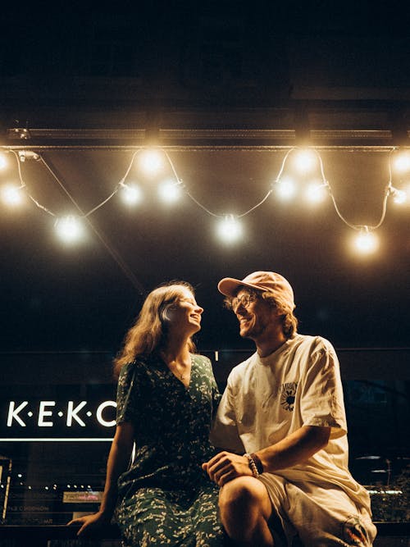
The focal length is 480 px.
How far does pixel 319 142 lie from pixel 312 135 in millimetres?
64

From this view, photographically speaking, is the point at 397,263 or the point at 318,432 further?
the point at 397,263

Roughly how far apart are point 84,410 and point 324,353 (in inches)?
246

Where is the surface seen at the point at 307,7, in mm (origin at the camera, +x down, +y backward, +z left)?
(-3025, -5434, -1172)

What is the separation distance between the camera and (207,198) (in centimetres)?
435

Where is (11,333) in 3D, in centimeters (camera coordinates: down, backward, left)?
(100, -794, 323)

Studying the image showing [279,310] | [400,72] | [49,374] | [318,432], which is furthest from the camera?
[49,374]

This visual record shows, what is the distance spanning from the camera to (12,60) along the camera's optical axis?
228 inches

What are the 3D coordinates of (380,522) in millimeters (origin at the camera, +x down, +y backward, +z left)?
(1248, -2389, -880)

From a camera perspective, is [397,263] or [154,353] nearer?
[154,353]

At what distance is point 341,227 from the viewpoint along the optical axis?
16.2ft

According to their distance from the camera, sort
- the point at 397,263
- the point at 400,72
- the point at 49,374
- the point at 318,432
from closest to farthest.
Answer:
the point at 318,432, the point at 400,72, the point at 397,263, the point at 49,374

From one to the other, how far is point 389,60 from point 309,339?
3813 mm

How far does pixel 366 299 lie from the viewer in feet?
22.2

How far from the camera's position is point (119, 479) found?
220 centimetres

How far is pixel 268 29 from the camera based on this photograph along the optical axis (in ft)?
18.7

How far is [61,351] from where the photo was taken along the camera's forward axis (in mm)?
8180

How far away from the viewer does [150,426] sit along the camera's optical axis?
7.55 feet

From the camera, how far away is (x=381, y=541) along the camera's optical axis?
2984 mm

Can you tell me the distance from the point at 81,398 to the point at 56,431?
612 millimetres

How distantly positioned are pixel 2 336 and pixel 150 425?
6.52 meters

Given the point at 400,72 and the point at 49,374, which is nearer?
the point at 400,72

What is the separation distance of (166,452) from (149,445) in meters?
0.09
